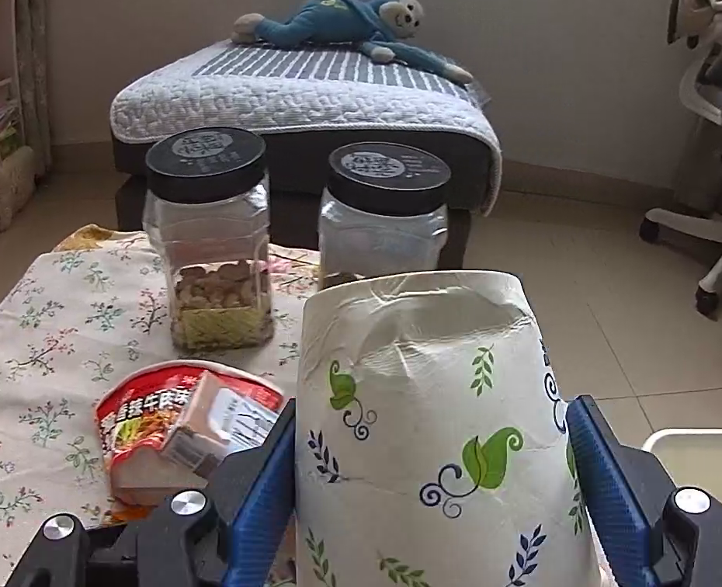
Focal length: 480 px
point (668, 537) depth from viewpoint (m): 0.062
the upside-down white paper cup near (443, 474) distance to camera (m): 0.084
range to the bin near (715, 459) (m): 0.352
